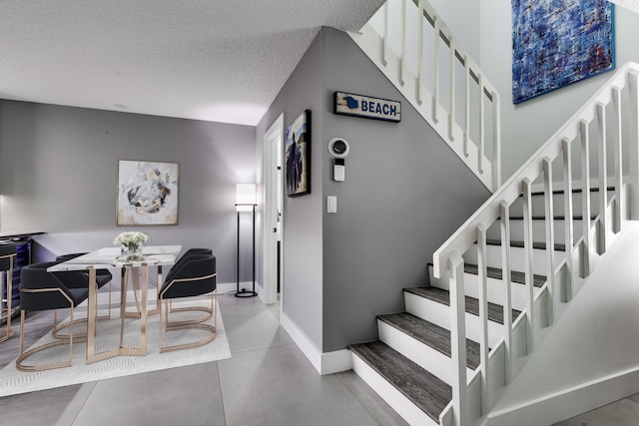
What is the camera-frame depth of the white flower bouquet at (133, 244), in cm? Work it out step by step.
Edge pixels: (113, 241), (147, 241)
Real span across the view ≈ 31.3 cm
Span in pixels = 147 - 113 = 34 px
Focal length ≈ 330 px
Depth = focal length * real span / span in pixels = 330 * 31.3 / 34 = 303.8 cm
